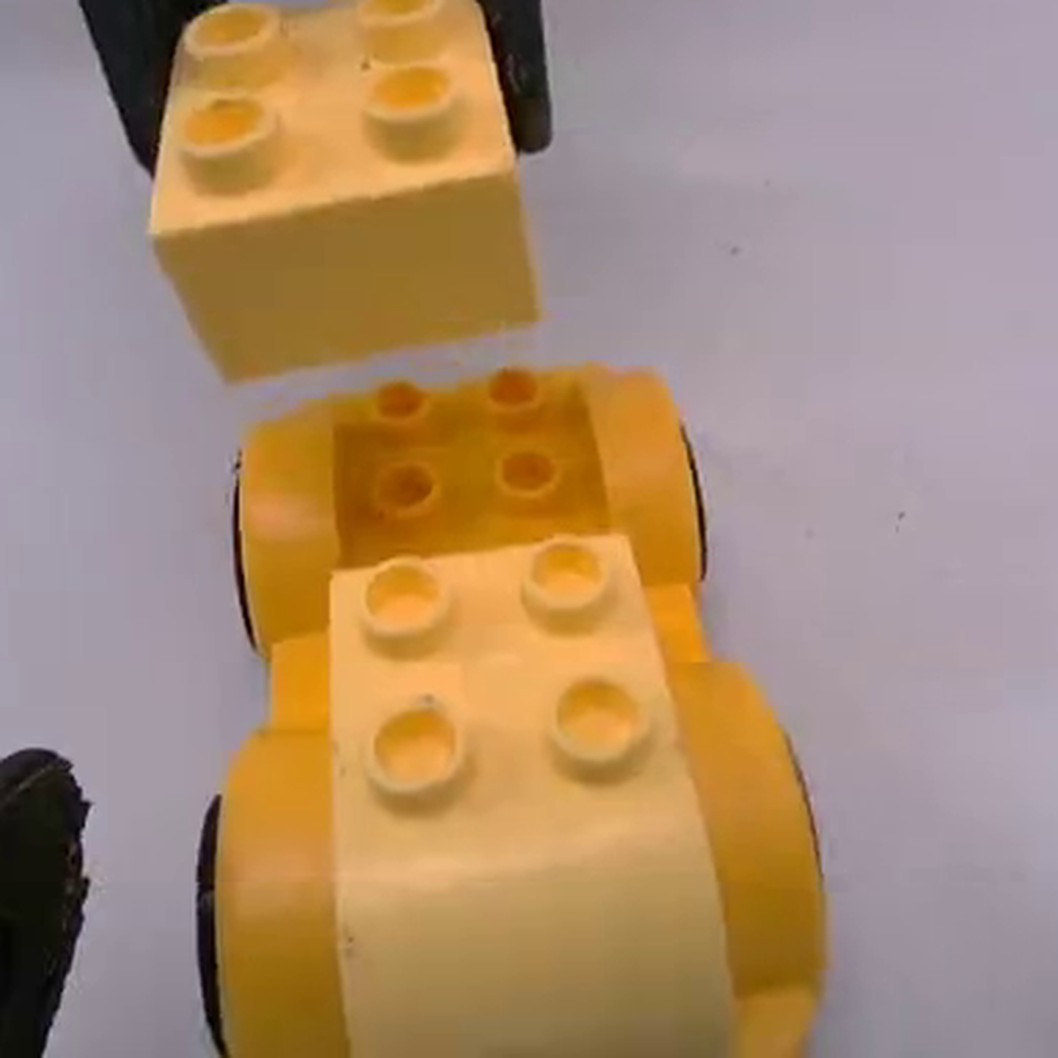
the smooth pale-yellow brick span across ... 1.2 inches
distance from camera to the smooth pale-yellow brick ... 3.8 inches
